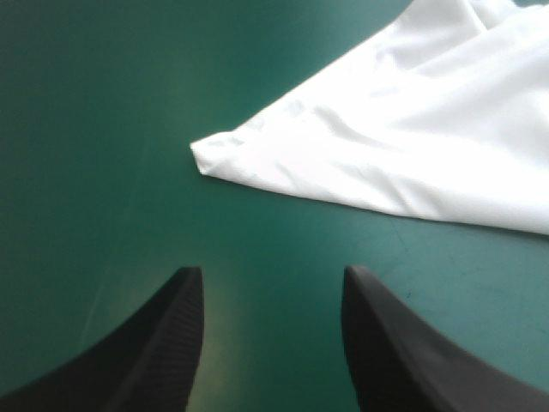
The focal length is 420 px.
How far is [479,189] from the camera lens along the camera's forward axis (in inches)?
9.74

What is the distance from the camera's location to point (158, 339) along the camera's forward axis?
8.0 cm

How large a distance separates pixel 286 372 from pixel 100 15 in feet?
1.028

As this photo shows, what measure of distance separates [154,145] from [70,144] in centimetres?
6.8

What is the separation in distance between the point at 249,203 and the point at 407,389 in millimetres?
214

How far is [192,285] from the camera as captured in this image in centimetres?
10.4

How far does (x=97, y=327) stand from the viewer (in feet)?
0.899

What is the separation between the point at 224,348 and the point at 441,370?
203 millimetres

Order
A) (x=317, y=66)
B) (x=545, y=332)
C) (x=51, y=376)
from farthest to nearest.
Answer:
(x=317, y=66)
(x=545, y=332)
(x=51, y=376)

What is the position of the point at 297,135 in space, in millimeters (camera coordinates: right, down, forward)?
(18, -33, 284)

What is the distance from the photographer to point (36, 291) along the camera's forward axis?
0.291 meters

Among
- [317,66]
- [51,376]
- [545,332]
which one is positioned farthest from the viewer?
[317,66]

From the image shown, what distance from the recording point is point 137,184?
0.985 feet

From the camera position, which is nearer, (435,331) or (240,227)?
(435,331)

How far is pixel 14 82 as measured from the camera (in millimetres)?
354

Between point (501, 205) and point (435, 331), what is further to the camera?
point (501, 205)

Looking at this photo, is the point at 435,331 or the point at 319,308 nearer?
the point at 435,331

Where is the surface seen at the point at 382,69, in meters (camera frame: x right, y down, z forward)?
(0.075, -0.078, 0.287)

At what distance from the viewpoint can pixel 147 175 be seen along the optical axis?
0.987ft

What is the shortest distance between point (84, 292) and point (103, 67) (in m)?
0.174

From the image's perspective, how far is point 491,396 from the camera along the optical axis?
6.1 centimetres

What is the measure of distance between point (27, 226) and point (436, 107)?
29.3 centimetres

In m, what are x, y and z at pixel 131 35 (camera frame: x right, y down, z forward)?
(-0.113, -0.121, 0.345)
